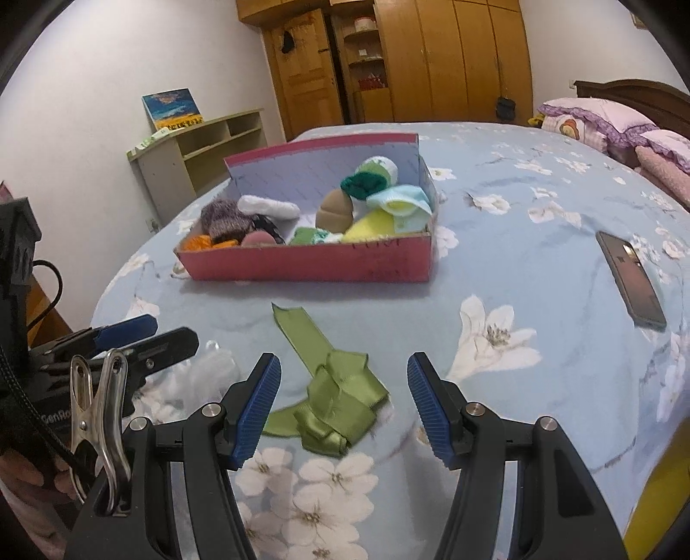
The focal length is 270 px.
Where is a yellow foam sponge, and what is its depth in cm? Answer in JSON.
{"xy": [377, 224], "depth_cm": 25.4}
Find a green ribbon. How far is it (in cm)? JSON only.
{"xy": [336, 413], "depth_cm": 14.7}
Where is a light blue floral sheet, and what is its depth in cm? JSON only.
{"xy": [521, 315], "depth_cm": 17.4}
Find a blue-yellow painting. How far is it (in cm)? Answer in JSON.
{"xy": [173, 110], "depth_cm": 123.2}
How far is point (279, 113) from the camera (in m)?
2.908
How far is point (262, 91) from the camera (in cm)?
242.1
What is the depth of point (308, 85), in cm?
252.4
